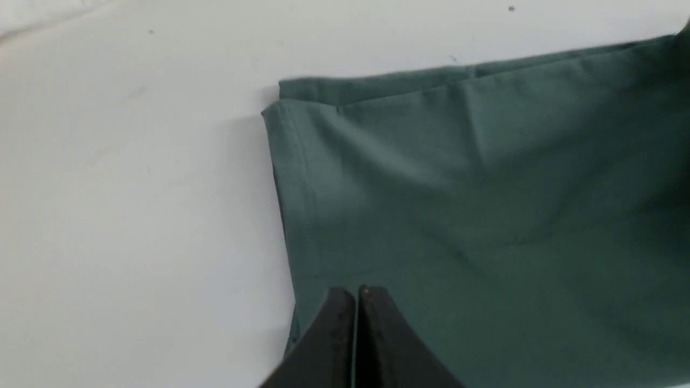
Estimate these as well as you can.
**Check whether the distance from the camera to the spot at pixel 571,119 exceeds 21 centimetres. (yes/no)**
Yes

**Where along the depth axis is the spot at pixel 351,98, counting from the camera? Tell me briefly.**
34.8 centimetres from the camera.

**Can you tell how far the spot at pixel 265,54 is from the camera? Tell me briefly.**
Estimated at 35.4 centimetres.

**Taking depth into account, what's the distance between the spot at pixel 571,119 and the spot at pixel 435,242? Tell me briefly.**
12.8 centimetres

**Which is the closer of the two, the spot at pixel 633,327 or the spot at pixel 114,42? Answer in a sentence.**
The nearer one is the spot at pixel 633,327.

